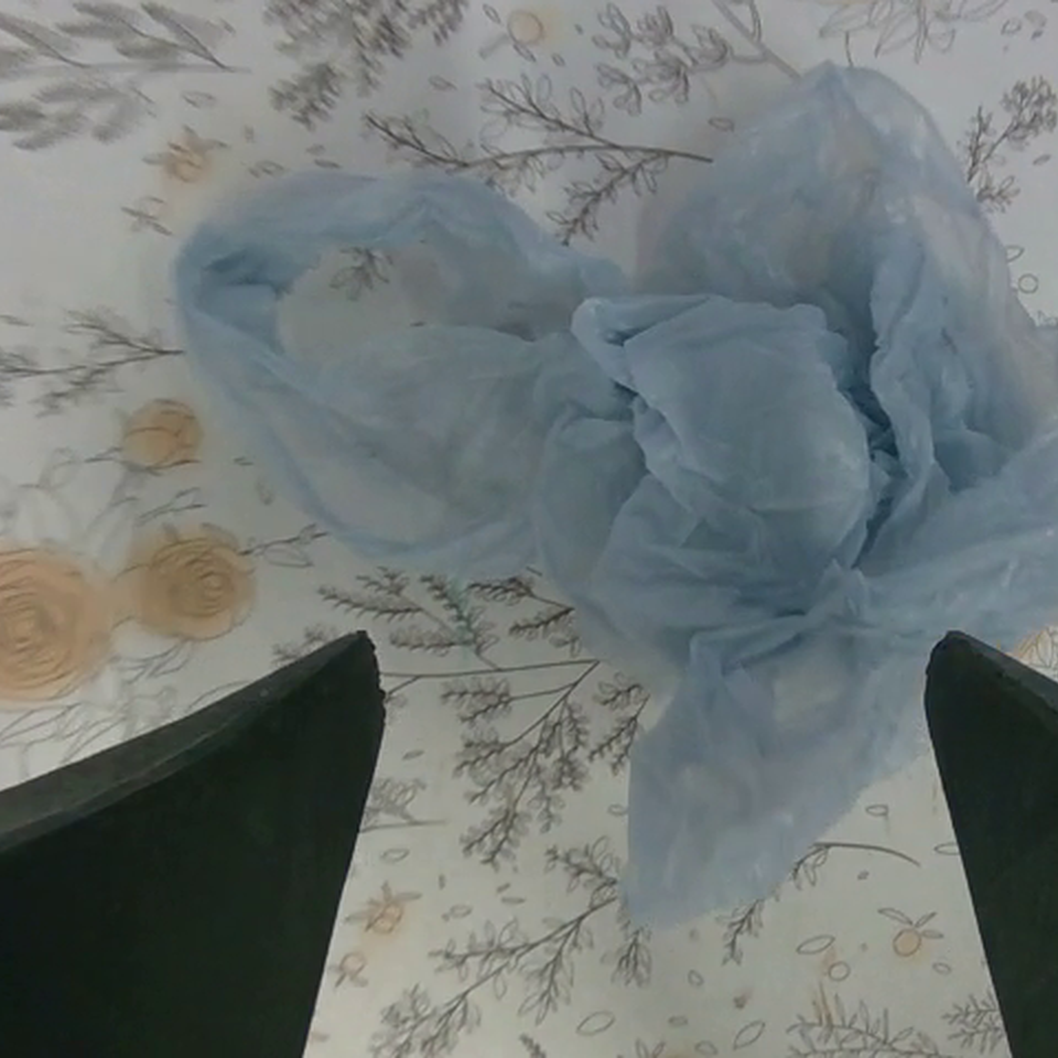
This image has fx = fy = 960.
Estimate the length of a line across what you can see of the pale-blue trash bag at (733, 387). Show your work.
Real size ≈ 15.4 cm
Endpoints: (458, 577), (985, 215)
Size in the image = √((985 − 458)² + (577 − 215)²) = 639 px
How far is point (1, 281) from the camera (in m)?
0.232
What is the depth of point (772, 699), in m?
0.178
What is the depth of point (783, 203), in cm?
22.0
